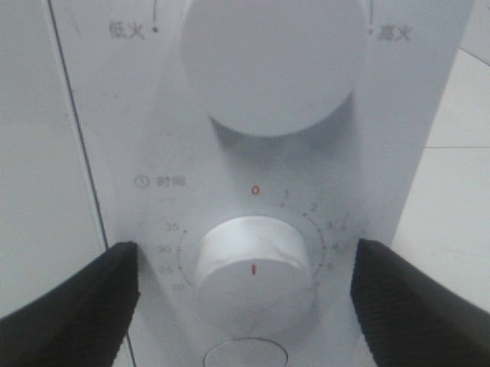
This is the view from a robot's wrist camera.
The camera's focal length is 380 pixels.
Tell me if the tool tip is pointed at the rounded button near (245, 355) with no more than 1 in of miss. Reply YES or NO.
NO.
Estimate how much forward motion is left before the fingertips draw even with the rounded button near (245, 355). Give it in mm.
Around 20 mm forward.
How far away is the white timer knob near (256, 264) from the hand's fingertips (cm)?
approx 1.4 cm
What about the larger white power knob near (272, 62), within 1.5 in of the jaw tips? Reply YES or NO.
NO.
